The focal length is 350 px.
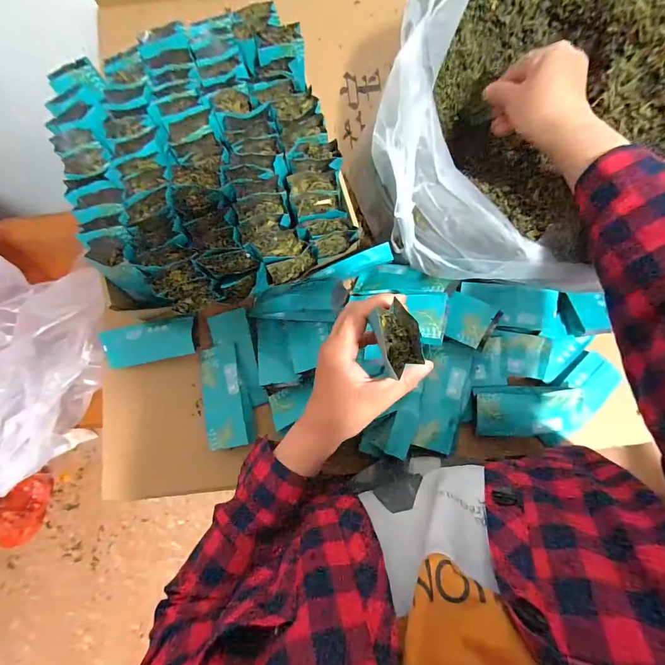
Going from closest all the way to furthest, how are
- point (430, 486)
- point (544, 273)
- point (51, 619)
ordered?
point (430, 486)
point (544, 273)
point (51, 619)

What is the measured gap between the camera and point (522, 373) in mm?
453

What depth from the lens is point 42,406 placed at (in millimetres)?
498

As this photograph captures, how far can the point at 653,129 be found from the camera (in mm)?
343

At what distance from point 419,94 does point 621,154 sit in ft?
0.649

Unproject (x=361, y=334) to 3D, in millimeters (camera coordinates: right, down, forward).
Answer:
(24, 2, 295)

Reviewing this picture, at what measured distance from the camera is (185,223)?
385 millimetres

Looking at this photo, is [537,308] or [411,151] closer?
[411,151]

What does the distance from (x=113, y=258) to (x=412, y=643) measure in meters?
0.447

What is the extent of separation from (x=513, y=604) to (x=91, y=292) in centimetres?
57.1

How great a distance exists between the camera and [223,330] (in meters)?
0.474

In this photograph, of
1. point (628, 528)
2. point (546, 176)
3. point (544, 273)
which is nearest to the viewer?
point (628, 528)

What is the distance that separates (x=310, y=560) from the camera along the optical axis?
0.250 metres

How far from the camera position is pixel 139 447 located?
494mm

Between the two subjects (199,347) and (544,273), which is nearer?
(544,273)

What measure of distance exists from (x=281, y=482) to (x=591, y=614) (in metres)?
0.225

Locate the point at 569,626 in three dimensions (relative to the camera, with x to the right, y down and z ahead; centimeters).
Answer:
(12.3, 15.2, 18.2)

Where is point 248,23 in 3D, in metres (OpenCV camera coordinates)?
(-0.101, -0.373, 0.422)

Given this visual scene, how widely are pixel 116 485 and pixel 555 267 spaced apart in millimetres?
589

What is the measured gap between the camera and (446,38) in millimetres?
373

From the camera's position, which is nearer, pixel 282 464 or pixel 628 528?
pixel 628 528

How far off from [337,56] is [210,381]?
0.542 m

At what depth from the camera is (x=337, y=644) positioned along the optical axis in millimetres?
196
